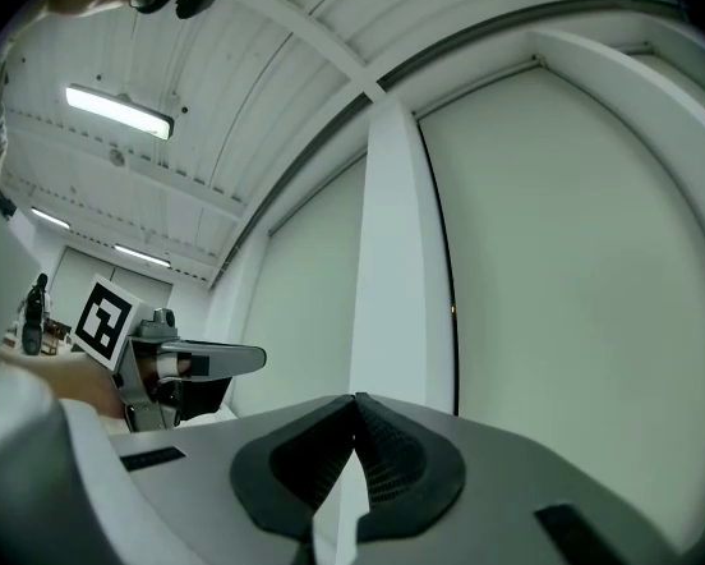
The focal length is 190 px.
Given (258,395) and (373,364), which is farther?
(258,395)

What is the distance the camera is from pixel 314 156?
4.361 ft

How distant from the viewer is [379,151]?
0.753 m

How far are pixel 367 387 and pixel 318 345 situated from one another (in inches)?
18.51

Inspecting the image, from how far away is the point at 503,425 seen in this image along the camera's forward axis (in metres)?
0.293

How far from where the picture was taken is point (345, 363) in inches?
26.95

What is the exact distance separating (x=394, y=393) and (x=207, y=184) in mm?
2624

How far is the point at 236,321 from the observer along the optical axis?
161.7cm

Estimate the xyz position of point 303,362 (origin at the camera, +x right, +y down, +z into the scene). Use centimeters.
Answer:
(-23.8, 38.1, 86.6)

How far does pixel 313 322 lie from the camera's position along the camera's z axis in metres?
0.924

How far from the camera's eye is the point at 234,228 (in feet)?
8.206

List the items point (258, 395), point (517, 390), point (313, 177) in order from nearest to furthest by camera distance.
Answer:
1. point (517, 390)
2. point (258, 395)
3. point (313, 177)

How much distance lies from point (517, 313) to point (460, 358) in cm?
17.9

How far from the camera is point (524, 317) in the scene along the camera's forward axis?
0.353 metres

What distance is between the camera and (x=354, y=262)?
2.853 ft

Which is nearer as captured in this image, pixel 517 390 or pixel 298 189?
pixel 517 390

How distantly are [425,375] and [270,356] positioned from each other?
3.525 feet

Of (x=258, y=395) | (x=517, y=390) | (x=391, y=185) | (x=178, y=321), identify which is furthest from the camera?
(x=178, y=321)

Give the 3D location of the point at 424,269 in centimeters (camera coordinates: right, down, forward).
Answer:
(16.3, -3.2, 42.3)

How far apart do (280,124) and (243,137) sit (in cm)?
37.9

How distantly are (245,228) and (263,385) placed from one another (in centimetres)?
198.7

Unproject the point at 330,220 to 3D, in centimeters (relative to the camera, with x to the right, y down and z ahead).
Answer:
(-14.0, -39.1, 119.2)

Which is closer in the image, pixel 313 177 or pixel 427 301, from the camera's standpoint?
pixel 427 301
